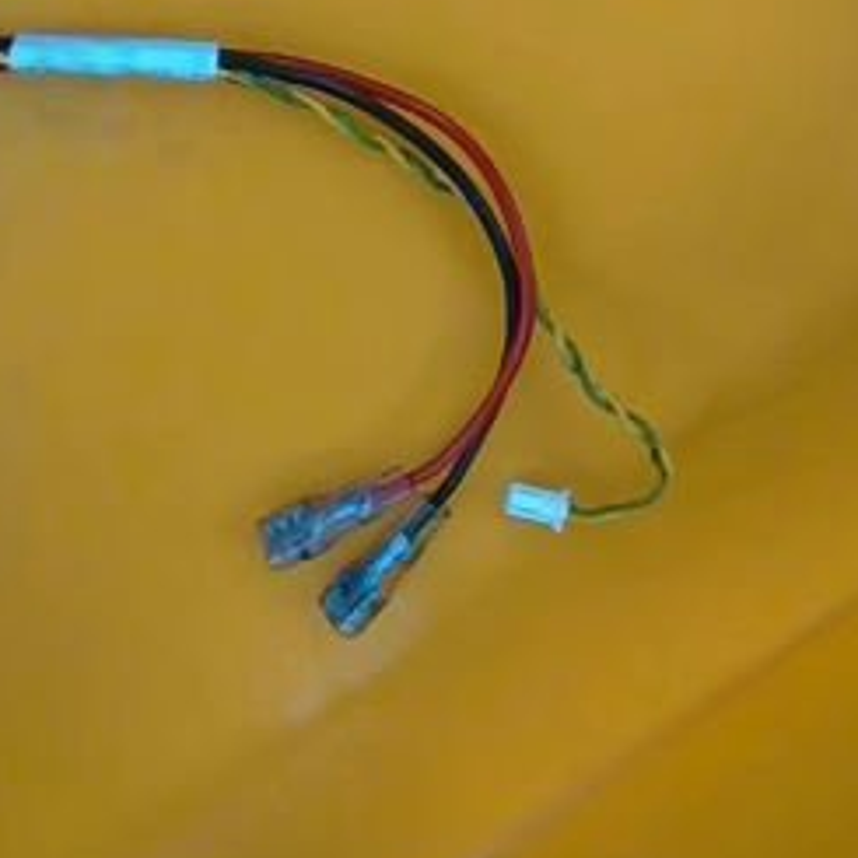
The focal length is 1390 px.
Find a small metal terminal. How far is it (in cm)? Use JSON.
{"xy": [365, 590], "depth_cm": 19.4}
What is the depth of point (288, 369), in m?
0.183
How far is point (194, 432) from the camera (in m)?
0.185
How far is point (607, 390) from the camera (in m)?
0.188
